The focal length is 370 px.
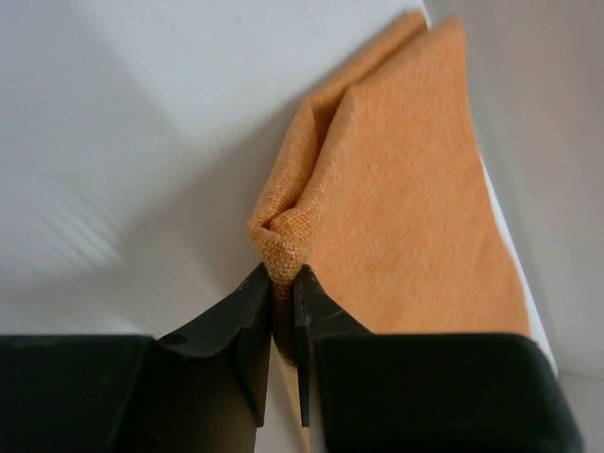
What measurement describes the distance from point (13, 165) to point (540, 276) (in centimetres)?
73.0

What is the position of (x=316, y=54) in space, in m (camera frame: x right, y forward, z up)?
(0.008, 0.248, 0.120)

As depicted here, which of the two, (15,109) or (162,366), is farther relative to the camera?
(15,109)

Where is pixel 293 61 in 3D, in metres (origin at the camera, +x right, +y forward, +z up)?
(-0.007, 0.232, 0.107)

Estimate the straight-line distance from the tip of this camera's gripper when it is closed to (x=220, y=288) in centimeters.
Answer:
5.7

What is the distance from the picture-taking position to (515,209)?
553 millimetres

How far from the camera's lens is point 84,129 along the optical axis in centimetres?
14.9

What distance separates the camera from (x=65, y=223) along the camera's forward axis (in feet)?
0.472

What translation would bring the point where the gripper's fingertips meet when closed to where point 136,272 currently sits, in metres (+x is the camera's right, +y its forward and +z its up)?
(-0.068, 0.013, -0.002)

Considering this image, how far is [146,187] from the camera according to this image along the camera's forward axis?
6.54 inches

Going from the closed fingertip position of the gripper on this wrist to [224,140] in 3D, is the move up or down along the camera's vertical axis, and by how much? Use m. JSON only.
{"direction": "up", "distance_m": 0.065}

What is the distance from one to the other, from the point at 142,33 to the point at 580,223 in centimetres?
58.7

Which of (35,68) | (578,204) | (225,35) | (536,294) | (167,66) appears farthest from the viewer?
(536,294)

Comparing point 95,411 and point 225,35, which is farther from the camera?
point 225,35

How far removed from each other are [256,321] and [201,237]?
0.341 feet

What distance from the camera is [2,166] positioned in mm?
131

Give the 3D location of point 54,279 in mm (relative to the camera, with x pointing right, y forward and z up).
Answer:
(-96, 141, -18)

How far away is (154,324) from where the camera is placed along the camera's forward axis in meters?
0.167

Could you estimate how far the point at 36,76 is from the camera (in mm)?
139

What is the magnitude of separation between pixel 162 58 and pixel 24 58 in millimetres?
55

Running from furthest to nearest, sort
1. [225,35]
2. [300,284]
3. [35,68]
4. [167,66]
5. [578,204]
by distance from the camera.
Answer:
[578,204]
[225,35]
[167,66]
[35,68]
[300,284]

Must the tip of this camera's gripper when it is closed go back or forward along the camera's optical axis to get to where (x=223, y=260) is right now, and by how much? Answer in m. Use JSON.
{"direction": "forward", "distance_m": 0.043}

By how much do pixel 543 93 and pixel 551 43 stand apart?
0.057m

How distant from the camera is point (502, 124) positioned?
0.460 metres

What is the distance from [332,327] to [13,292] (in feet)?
0.399

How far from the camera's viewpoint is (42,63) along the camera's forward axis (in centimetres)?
14.0

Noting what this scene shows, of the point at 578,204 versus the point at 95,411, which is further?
the point at 578,204
